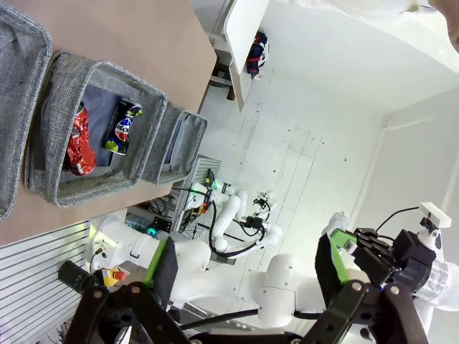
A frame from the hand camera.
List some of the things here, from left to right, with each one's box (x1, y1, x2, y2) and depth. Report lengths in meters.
1. gray fabric storage bin: [25, 53, 167, 208], 0.277 m
2. crushed red can: [67, 102, 96, 176], 0.388 m
3. gray fabric storage bin: [142, 102, 207, 186], 0.910 m
4. white table: [209, 0, 270, 111], 1.088 m
5. dark blue backpack: [246, 32, 269, 78], 2.290 m

